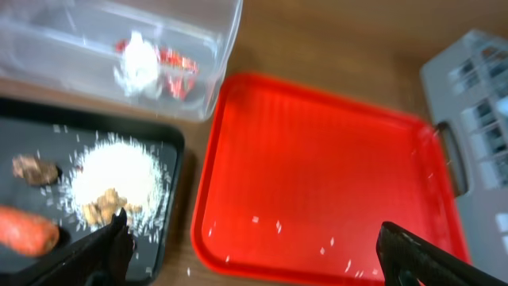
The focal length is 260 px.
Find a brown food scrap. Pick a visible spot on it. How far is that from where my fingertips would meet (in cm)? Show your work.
Where the fingertips would meet: at (251, 235), depth ≈ 9.5 cm
Brown food scrap: at (37, 171), depth ≈ 27.3 cm
Forward = object depth − fingertip depth = 27.3 − 9.5 = 17.8 cm
Right of the fingertips ≈ -23.1 cm
Down from the fingertips ≈ -0.5 cm
Distance = √(forward² + right² + down²) = √(17.8² + (-23.1)² + (-0.5)²) = 29.2 cm
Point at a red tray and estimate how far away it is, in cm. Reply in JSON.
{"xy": [325, 166], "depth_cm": 40.0}
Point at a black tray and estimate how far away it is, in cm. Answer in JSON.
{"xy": [28, 119], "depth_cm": 32.0}
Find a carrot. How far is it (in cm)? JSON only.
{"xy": [28, 233], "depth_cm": 24.6}
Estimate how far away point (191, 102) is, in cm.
37.9
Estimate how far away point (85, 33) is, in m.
0.402
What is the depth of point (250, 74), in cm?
42.8
